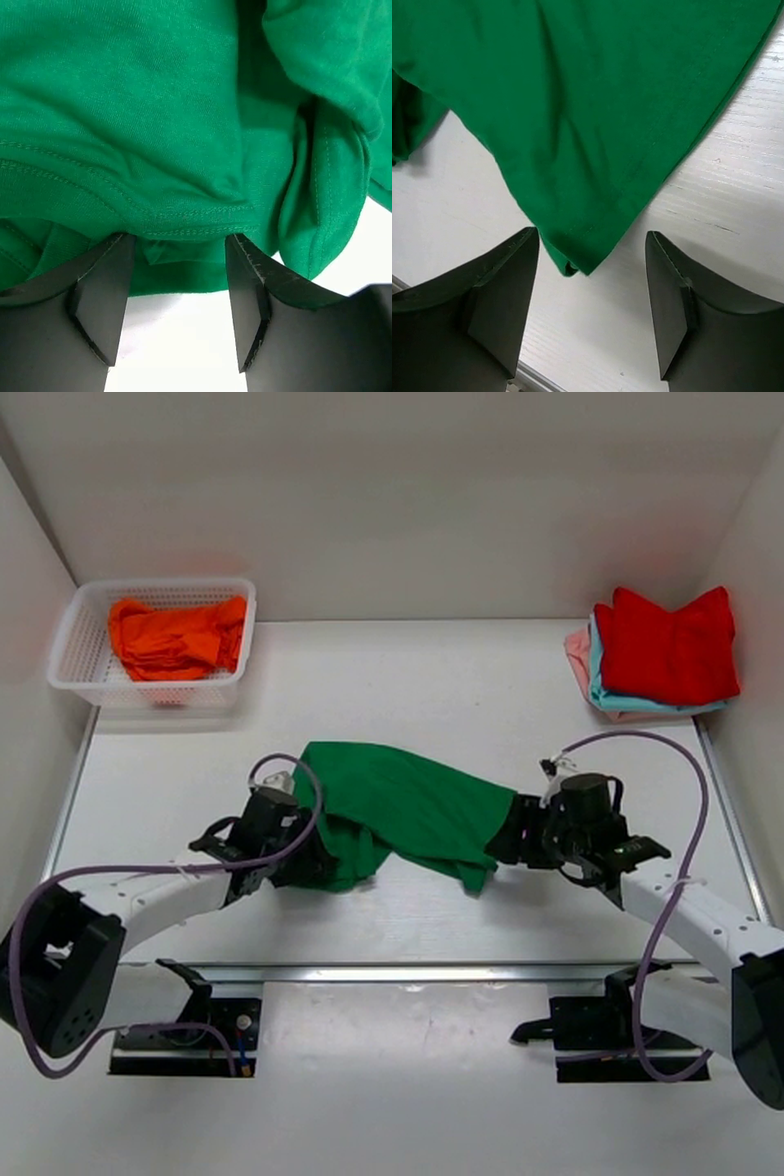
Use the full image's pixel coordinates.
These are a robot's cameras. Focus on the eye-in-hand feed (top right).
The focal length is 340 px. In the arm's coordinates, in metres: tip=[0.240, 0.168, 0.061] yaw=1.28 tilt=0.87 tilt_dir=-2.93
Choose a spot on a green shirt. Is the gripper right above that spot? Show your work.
Green shirt: pixel (578, 257)
Going straight down, the gripper lands at: (632, 221)
Error right in the image ≈ -0.022 m
Error up in the image ≈ -0.019 m
Image right, in the arm's axes = (cos(yaw), sin(yaw)) = (cos(1.28), sin(1.28)) = (0.287, 0.958)
Image up, in the arm's axes = (-sin(yaw), cos(yaw)) = (-0.958, 0.287)
Move = error right × image right + error up × image up = -0.022 × (0.287, 0.958) + (-0.019) × (-0.958, 0.287) = (0.012, -0.027) m
New position = tip + move = (0.240, 0.168) + (0.012, -0.027) = (0.252, 0.141) m
Length of the move = √(0.012² + (-0.027)²) = 0.030 m
Lined up (within 0.02 m)? 0.030 ≥ 0.02, so no
